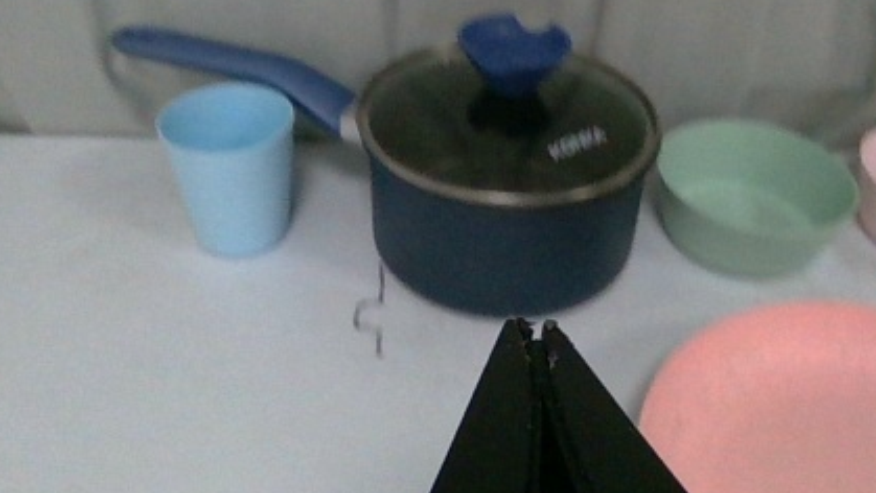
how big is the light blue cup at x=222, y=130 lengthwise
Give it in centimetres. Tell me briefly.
The estimate for the length of the light blue cup at x=222, y=130 is 10.4 cm.
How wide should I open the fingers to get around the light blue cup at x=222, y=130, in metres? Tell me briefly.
The estimated width of the light blue cup at x=222, y=130 is 0.066 m.
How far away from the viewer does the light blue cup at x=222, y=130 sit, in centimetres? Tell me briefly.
The camera is separated from the light blue cup at x=222, y=130 by 51.4 cm.
